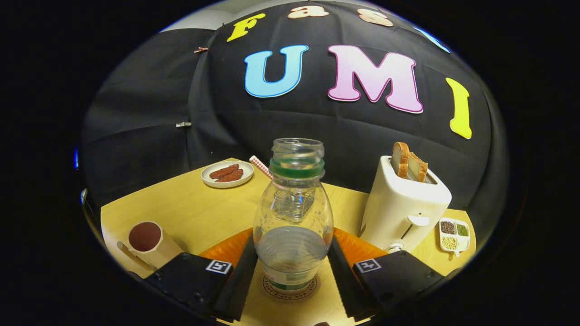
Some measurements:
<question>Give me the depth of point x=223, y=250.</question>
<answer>8.7 cm</answer>
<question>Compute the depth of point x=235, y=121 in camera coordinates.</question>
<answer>68.3 cm</answer>
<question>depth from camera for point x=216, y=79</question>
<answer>64.7 cm</answer>
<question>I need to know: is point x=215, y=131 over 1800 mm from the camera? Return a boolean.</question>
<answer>False</answer>
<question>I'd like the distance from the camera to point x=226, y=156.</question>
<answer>82.4 cm</answer>
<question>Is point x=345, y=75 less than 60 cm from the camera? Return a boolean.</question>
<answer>True</answer>
